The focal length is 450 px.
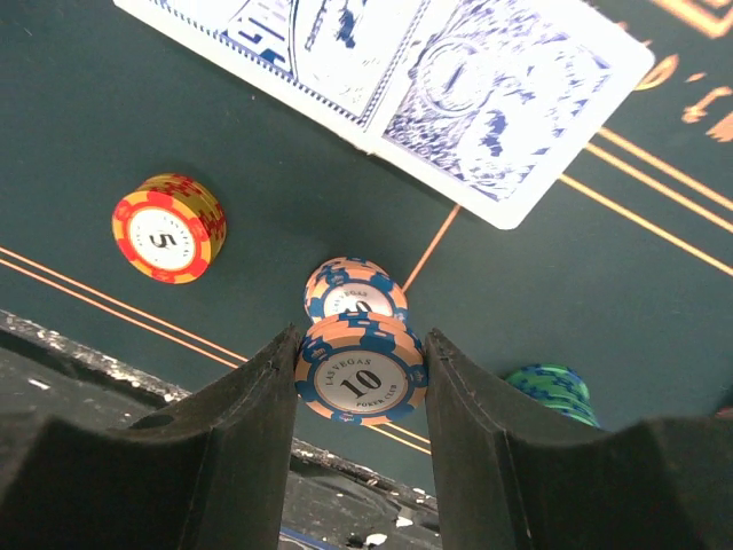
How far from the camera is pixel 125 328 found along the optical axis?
23.0cm

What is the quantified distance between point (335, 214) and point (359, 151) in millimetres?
28

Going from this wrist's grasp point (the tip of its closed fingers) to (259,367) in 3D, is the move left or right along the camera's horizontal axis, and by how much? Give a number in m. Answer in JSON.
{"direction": "left", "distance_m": 0.024}

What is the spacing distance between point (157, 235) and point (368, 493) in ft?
0.690

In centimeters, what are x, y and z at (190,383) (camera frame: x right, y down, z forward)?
(-9.7, 5.7, 24.6)

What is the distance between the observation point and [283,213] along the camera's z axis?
0.184m

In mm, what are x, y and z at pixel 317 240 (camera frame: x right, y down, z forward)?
(-21, -16, 188)

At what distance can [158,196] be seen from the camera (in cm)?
16.5

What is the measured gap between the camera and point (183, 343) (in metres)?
0.230

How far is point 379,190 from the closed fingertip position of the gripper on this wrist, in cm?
5.9

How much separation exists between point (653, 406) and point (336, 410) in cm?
16.0

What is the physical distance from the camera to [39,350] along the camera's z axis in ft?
0.872

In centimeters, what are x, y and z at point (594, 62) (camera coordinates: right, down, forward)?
(6.4, -6.1, 12.5)

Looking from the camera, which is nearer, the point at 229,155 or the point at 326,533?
the point at 229,155

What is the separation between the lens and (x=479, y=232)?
0.578 ft

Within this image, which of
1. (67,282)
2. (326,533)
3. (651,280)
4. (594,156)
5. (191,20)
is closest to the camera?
(191,20)

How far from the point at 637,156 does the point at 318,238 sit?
0.397 feet

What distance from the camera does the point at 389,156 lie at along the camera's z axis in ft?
0.482

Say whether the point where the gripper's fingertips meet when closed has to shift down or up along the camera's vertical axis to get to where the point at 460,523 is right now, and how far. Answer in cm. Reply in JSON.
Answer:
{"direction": "down", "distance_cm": 3.0}

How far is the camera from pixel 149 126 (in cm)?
17.2

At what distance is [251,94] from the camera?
161 mm

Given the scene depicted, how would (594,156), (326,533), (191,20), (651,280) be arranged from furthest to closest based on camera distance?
(326,533) → (651,280) → (594,156) → (191,20)

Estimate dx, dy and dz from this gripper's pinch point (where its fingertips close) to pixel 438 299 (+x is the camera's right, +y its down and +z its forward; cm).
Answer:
(3.2, -1.1, 4.6)

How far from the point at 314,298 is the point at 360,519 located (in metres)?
0.196

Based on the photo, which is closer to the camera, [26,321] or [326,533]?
[26,321]

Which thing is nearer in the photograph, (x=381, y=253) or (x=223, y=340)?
(x=381, y=253)

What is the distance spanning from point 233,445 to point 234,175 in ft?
0.422
